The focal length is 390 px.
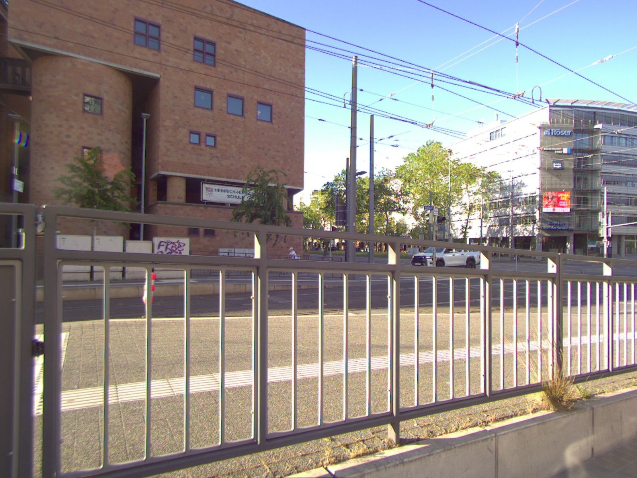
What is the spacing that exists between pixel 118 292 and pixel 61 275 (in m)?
3.05

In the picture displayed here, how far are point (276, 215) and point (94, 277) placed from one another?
624 inches

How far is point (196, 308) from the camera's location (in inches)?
329

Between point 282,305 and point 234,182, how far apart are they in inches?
940

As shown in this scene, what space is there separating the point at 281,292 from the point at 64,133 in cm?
2189

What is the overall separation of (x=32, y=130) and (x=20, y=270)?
18.5m

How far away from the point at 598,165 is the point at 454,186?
80.4 feet

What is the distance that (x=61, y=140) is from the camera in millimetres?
24898

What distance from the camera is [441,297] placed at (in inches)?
423

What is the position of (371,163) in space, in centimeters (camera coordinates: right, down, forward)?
(414, -571, 3080)

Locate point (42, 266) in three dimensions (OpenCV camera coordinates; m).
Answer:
(-8.07, 0.78, 11.47)

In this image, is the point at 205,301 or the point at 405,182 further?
the point at 405,182

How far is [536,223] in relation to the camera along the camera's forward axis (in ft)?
217

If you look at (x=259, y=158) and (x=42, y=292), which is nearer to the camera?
(x=42, y=292)

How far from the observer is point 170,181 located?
94.5ft

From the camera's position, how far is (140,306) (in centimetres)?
810

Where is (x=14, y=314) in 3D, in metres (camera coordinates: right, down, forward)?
(-5.78, 1.37, 7.43)

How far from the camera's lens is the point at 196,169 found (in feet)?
96.5

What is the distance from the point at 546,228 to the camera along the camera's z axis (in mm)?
66273

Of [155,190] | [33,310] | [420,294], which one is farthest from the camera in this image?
[155,190]

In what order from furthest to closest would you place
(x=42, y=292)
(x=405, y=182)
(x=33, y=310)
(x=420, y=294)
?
1. (x=405, y=182)
2. (x=420, y=294)
3. (x=42, y=292)
4. (x=33, y=310)

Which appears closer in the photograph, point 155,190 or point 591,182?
point 155,190

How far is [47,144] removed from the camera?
24.9 m
